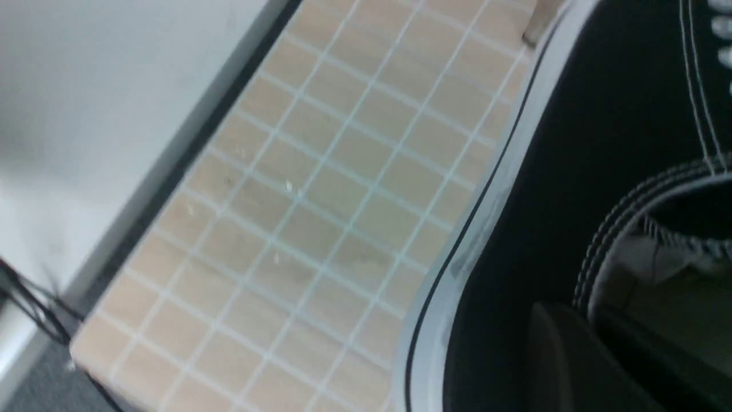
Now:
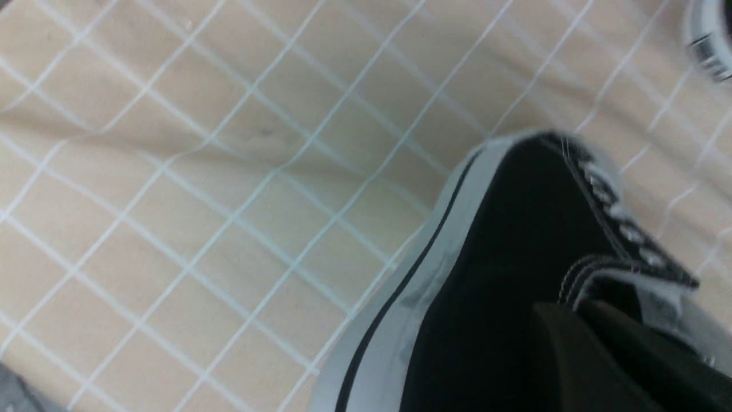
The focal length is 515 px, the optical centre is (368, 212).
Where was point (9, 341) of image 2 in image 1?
out of view
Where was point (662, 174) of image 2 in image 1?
out of view
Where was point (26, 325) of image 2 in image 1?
out of view
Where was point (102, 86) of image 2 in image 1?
[241, 240]
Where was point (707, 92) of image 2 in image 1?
out of view
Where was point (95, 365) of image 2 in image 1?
out of view
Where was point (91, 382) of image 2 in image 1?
out of view
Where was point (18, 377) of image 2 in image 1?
out of view
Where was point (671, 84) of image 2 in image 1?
out of view
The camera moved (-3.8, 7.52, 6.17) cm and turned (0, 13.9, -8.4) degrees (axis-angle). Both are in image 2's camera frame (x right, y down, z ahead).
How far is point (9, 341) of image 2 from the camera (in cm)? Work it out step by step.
In image 1: out of view, so can't triangulate
Estimated depth ~ 28.2 cm
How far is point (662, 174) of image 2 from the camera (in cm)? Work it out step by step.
In image 1: out of view, so can't triangulate
Estimated depth ~ 38.8 cm
